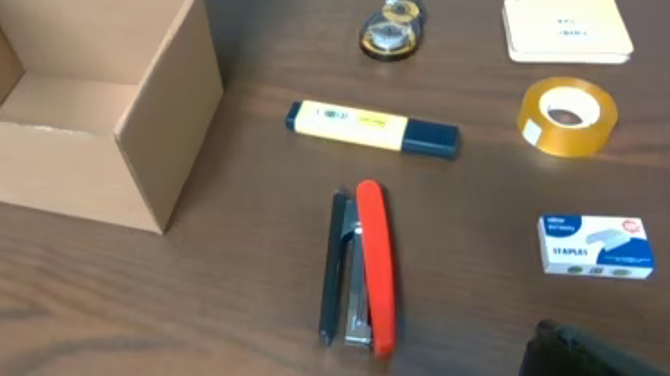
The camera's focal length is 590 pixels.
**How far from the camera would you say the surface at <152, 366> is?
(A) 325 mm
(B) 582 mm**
(A)

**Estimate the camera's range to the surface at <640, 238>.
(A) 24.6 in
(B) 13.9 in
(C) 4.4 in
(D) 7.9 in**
(B)

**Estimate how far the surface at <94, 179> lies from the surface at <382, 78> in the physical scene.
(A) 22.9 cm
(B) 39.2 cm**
(A)

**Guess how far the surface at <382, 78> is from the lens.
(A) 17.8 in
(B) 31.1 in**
(A)

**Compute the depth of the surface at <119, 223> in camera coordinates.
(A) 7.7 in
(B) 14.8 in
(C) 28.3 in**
(B)

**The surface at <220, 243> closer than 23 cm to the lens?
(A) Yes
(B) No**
(B)

